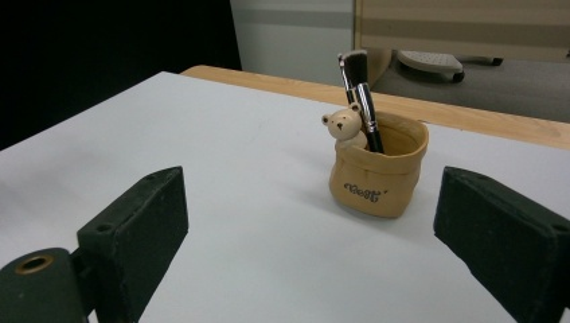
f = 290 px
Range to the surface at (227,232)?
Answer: 28.5 centimeters
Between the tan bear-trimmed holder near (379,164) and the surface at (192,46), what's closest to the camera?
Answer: the tan bear-trimmed holder near (379,164)
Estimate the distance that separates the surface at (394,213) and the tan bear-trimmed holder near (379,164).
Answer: 5.9 centimeters
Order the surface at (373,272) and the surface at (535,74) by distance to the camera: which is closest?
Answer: the surface at (373,272)
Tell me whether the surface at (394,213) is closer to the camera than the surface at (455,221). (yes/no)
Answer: no
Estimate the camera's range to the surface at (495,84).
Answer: 161.3 centimeters
